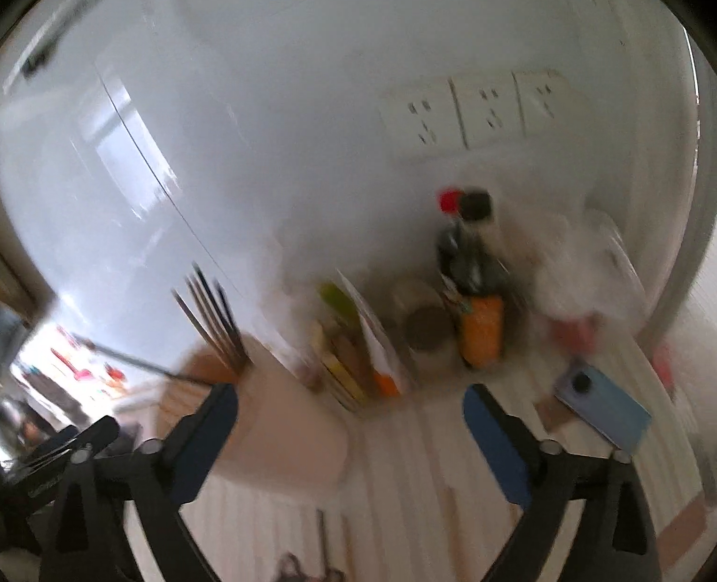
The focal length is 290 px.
So how much further back is pixel (223, 184) than the holder seen at (268, 427), then in cm? Number only. 7.3
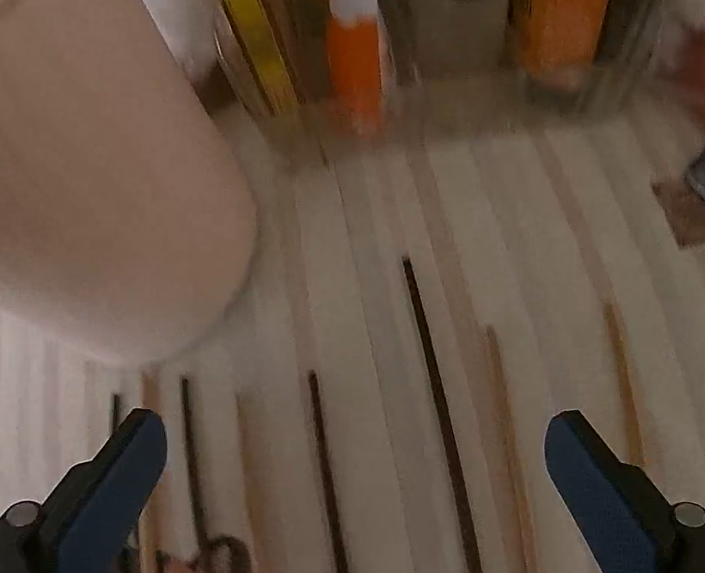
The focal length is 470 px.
So how much further back is the brown coaster seen at (683, 213) than pixel (625, 532), then in cm? Number only. 15.9
